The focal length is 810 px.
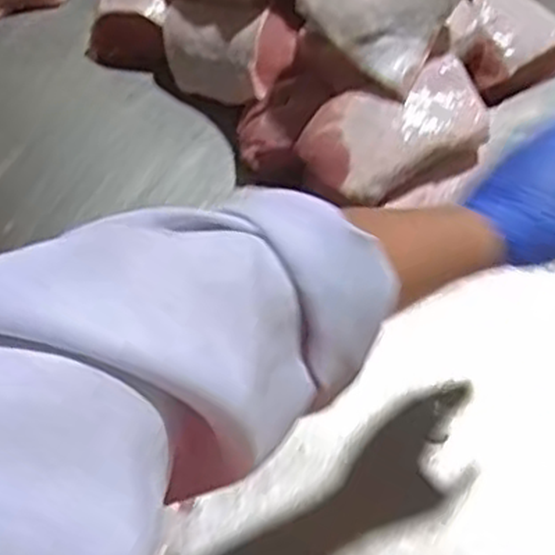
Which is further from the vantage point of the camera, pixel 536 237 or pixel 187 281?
pixel 536 237

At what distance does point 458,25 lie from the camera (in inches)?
33.47

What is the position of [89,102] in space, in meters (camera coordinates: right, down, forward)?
(-0.212, -0.198, 0.947)

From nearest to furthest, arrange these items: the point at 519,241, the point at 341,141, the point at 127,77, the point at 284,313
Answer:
1. the point at 284,313
2. the point at 519,241
3. the point at 341,141
4. the point at 127,77

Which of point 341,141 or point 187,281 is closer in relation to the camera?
point 187,281

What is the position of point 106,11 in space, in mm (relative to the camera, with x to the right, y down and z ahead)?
(-193, -301, 948)

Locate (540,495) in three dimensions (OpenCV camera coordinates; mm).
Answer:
(226, 188, 683)

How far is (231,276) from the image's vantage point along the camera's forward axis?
34.7 centimetres

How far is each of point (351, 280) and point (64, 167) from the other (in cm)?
59.6

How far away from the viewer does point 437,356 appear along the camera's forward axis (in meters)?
0.736

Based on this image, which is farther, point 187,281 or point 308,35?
point 308,35

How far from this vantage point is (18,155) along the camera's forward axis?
3.017ft

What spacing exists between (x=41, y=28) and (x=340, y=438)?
2.111ft

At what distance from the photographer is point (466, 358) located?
0.742 metres

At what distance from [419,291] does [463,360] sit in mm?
287

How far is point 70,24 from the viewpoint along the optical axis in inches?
40.23

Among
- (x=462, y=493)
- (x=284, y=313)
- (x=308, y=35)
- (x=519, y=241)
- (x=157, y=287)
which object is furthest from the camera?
(x=308, y=35)

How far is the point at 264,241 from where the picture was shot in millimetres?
382

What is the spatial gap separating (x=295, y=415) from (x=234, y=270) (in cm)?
8.3

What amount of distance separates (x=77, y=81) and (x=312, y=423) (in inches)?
19.94

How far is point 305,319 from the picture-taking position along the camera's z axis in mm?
381

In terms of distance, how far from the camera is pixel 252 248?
0.371 meters

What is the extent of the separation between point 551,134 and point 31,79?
662mm
